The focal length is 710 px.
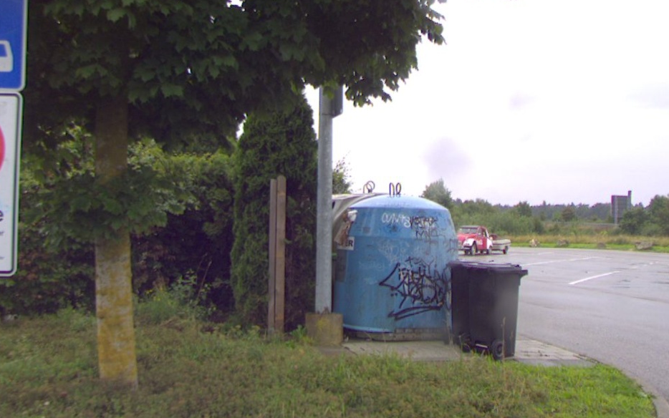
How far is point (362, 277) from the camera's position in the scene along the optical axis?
26.7ft

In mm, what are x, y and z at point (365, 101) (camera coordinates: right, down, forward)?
(261, -863, 5985)

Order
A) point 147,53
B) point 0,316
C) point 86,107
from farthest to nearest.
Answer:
point 0,316, point 86,107, point 147,53

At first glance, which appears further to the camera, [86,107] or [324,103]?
[324,103]

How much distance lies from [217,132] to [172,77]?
2.83ft

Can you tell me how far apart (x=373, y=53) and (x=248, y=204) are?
3711 mm

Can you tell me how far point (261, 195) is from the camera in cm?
834

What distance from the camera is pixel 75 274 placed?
832 centimetres

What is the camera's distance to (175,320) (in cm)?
731

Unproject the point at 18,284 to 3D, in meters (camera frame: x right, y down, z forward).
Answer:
(-3.54, 0.82, 7.84)

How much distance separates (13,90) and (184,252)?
6.35 meters

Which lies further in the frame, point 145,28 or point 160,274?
point 160,274

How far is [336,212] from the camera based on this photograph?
374 inches

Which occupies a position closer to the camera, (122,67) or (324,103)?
(122,67)

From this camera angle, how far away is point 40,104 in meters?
4.33

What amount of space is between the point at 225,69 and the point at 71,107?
0.97 metres

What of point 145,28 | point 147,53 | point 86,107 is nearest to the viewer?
point 145,28

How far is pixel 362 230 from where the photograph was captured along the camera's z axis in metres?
8.20

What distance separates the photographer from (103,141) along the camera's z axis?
4560 mm

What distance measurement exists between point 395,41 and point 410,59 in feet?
0.73

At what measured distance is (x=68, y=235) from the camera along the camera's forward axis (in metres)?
4.14

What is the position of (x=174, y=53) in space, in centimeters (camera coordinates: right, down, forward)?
(-89, -83, 392)

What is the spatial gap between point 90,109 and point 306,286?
438 cm
